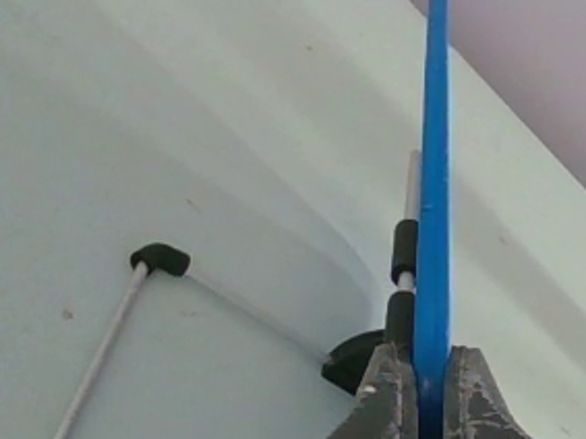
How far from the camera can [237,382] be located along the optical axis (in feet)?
1.247

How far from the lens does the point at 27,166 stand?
0.391 meters

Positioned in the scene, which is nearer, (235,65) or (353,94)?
(235,65)

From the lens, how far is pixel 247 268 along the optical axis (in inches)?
17.14

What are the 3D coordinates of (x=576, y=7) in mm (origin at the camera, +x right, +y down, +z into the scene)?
(267, -200, 813)

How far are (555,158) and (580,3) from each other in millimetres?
152

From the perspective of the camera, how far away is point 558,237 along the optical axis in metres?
0.712

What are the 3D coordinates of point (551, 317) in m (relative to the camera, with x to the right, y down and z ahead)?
(0.183, 0.069, 0.607)

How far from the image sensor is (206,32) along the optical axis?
1.841 ft

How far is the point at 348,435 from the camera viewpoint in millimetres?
102

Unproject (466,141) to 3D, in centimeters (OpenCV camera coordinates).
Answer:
(14.4, -6.4, 72.2)

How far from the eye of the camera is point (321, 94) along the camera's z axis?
60.6 centimetres

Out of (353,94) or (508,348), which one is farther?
(353,94)

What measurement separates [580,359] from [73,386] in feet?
1.253

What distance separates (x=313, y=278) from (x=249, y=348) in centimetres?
7.5

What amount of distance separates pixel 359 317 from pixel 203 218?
0.095 metres

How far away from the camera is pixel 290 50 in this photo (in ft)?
2.035

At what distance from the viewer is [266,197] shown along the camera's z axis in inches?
19.09

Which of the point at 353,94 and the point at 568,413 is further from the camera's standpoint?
the point at 353,94

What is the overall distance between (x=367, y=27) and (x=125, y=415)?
48.1 centimetres

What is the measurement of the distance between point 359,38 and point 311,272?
31.0 cm
